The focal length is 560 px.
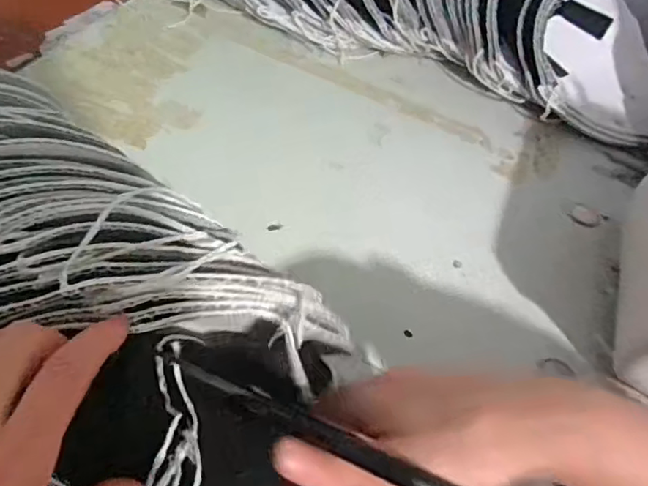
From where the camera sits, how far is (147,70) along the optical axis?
566 millimetres

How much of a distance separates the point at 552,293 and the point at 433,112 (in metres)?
0.222

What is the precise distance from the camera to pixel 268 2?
633 mm

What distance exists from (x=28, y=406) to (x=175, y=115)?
375 millimetres

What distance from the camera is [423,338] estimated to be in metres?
0.467

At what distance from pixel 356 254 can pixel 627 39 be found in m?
0.458

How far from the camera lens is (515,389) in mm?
301

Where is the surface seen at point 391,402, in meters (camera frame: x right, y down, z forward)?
(0.029, 0.076, 0.306)

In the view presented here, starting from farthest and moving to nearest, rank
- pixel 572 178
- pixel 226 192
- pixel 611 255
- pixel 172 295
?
pixel 572 178, pixel 611 255, pixel 226 192, pixel 172 295

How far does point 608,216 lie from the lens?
1.935 ft

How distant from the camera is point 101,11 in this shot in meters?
0.623

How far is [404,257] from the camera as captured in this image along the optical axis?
0.508 metres

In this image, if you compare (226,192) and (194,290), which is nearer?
(194,290)

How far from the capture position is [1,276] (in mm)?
276

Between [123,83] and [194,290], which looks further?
[123,83]

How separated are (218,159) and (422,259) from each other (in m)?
0.202

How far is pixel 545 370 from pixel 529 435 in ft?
0.671

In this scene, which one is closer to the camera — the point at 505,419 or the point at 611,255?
the point at 505,419

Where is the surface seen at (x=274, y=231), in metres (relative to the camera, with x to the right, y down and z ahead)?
(-0.046, -0.012, 0.490)

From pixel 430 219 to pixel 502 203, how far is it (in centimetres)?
8.3

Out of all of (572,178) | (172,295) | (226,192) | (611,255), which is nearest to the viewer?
(172,295)

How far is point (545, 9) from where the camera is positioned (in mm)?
599

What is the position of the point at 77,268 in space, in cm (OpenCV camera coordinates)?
(-12.4, 1.3, 27.1)
